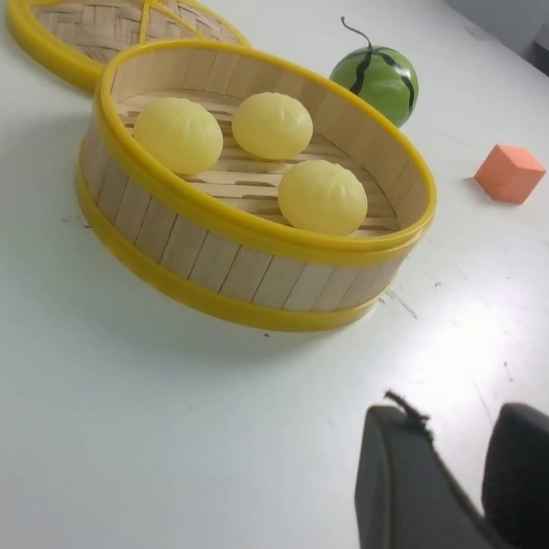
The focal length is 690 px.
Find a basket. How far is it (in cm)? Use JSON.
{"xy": [196, 229], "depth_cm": 35.4}
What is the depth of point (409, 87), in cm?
54.1
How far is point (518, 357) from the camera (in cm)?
45.0
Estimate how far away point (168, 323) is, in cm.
36.9
